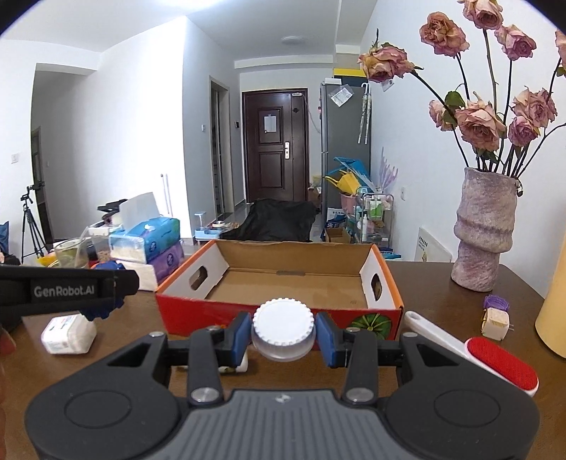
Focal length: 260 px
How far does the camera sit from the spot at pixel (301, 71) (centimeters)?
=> 381.7 cm
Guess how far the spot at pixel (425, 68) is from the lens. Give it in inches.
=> 40.6 in
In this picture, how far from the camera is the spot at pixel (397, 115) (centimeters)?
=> 167.7 cm
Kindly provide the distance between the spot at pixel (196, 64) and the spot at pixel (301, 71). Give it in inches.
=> 85.4 in
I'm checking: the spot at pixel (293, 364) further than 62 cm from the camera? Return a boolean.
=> false
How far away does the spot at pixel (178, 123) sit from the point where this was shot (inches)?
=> 93.4 in
